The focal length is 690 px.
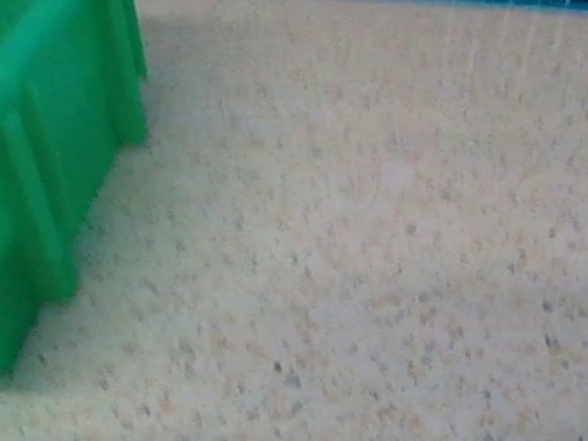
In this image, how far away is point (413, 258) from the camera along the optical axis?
0.24 m

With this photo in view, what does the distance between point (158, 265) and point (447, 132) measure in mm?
141

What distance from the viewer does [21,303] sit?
21.4 cm

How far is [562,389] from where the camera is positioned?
7.79 inches

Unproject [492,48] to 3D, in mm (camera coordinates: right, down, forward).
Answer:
(107, -93, 368)

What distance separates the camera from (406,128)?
0.31m

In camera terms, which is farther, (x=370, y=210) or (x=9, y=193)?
(x=370, y=210)

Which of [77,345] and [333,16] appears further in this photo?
[333,16]

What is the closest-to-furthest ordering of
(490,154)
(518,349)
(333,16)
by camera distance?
1. (518,349)
2. (490,154)
3. (333,16)

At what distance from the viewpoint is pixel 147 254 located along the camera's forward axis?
0.25 meters

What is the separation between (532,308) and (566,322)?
0.01 m

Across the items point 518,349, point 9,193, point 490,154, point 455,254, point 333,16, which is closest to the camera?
point 9,193

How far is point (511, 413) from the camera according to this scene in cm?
19.2

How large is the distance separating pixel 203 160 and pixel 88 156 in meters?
0.05

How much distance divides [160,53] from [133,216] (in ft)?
0.41

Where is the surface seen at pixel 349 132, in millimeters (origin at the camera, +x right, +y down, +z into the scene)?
(25, -39, 307)

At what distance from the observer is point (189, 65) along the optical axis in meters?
0.35

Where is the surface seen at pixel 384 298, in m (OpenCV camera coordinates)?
(0.031, 0.026, 0.230)

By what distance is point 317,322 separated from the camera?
0.22 metres

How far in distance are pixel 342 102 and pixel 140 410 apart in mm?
180

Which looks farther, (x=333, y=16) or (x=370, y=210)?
(x=333, y=16)

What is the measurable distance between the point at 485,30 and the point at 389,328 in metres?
0.23

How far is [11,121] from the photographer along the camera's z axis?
18.2cm
